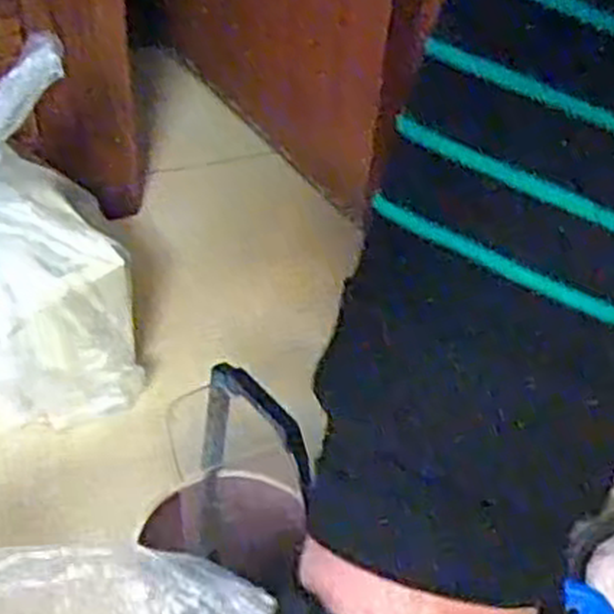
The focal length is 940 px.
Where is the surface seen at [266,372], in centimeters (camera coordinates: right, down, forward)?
(-2.3, 3.7, 54.0)

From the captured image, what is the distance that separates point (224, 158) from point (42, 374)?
0.954 ft

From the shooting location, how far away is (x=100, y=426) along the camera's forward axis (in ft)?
1.663

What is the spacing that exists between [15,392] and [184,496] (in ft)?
0.508

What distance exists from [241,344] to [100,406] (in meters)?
0.104

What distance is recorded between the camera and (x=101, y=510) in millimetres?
502

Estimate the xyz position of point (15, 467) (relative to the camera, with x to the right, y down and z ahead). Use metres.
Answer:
(-0.153, 0.084, 0.491)

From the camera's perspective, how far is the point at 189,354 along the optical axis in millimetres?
549

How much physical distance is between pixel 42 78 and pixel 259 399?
0.200 meters

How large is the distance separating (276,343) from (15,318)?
16.7 cm

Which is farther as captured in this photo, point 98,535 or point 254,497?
point 98,535

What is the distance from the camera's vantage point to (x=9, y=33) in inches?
20.16

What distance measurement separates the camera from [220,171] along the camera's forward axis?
0.697m

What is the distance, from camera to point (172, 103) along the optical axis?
710mm

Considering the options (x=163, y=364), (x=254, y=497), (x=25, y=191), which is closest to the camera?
(x=254, y=497)

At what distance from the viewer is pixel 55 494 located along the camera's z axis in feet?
1.629

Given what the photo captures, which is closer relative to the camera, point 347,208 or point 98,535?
point 98,535

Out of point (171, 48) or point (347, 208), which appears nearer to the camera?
point (347, 208)

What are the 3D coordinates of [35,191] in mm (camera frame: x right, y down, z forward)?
(-137, -58, 467)

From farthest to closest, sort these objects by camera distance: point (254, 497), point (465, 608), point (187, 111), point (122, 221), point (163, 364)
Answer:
point (187, 111), point (122, 221), point (163, 364), point (254, 497), point (465, 608)

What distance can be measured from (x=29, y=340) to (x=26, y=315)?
0.045 feet

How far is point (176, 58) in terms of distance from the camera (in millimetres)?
700

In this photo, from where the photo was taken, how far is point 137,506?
1.663 ft
